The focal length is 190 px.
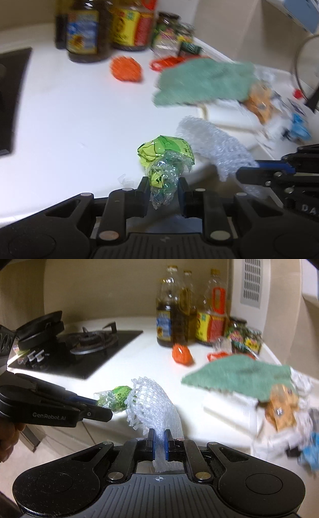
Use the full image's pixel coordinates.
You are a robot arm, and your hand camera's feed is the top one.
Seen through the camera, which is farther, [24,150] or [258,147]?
[258,147]

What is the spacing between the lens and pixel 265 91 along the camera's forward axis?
0.345 metres

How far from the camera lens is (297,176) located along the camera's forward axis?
5.03 inches

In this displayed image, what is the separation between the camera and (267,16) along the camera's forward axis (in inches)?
15.30

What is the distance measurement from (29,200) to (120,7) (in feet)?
1.525

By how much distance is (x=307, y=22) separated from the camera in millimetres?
365

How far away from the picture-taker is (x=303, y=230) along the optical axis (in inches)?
1.92

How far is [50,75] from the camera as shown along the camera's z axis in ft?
1.095

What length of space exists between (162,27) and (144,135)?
361 millimetres

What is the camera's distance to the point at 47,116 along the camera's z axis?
251 millimetres

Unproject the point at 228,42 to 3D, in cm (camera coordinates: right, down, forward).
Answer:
(18.7, -23.8, 45.9)

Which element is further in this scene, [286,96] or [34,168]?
[286,96]

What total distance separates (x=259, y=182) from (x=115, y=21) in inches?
19.02

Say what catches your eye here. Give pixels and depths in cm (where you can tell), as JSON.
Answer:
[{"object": "white countertop", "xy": [75, 116], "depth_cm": 26.1}, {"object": "green cloth", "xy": [205, 82], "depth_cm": 34.8}, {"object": "crinkled green-and-clear plastic wrapper", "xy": [163, 162]}]

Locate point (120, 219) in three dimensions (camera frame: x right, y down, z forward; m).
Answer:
(-0.016, 0.037, 0.071)

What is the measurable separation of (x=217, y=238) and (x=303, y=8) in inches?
22.32

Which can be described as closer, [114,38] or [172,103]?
[172,103]

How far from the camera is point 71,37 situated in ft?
1.134
